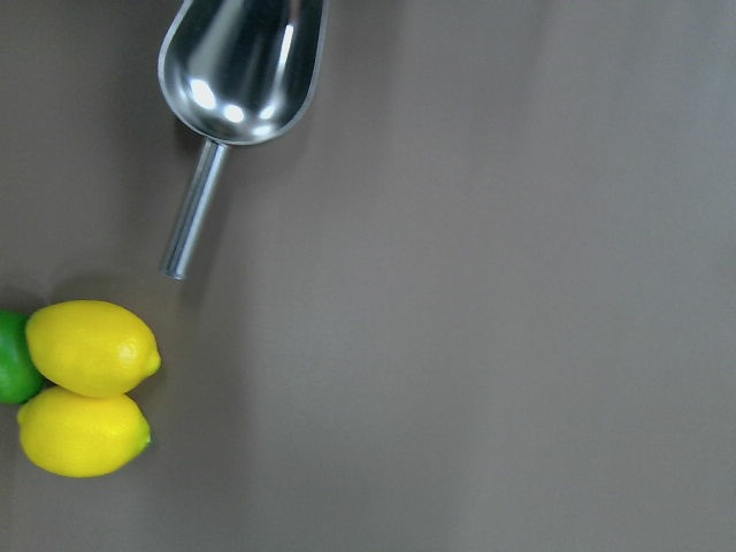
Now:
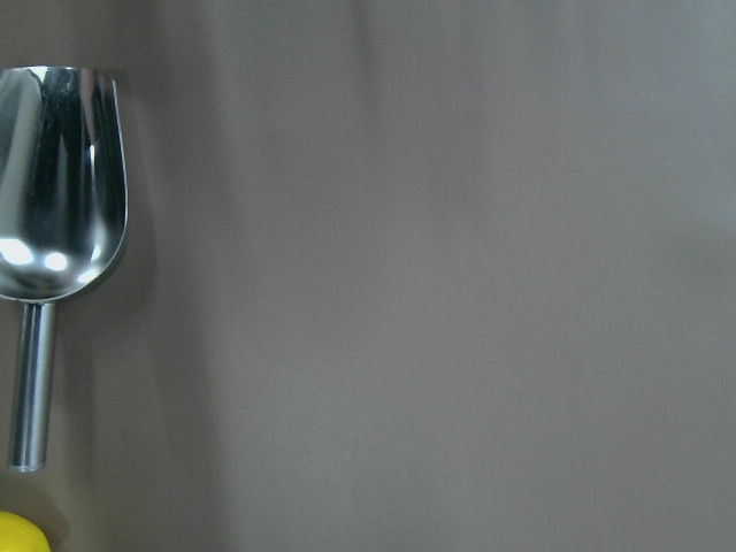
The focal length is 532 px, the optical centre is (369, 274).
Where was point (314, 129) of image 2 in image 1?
[474, 65]
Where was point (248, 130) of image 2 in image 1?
[419, 49]
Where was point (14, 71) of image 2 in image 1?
out of view
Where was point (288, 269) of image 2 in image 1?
[413, 179]
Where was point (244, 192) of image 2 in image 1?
[398, 102]
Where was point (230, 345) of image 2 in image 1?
[346, 229]
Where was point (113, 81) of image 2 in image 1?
out of view
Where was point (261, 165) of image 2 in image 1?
[419, 82]
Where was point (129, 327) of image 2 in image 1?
[268, 188]
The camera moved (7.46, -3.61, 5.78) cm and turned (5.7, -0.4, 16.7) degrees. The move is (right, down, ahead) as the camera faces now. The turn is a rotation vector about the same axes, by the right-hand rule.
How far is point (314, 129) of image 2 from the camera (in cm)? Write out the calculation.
In image 1: (474, 65)
Lens distortion: small
With the camera's turn undone = (474, 65) rotated by (-5.7, 0.4, -16.7) degrees = (419, 102)
Shift in x = 419 − 314 = 105 px
Pixels from centre = 419 − 369 = 50 px
Depth = (focal length × move right − pixels from centre × move ahead) / shift = (532 × 7.46 − 50 × 5.78) / 105 = (3968.72 − 289) / 105 = 3679.72 / 105 = 35.0 cm
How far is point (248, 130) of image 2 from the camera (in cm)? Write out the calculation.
In image 1: (419, 49)
Lens distortion: small
With the camera's turn undone = (419, 49) rotated by (-5.7, 0.4, -16.7) degrees = (364, 103)
Shift in x = 364 − 248 = 116 px
Pixels from centre = 364 − 369 = -5 px
Depth = (focal length × move right − pixels from centre × move ahead) / shift = (532 × 7.46 − (-5) × 5.78) / 116 = (3968.72 − (-28.9)) / 116 = 3997.62 / 116 = 34.5 cm
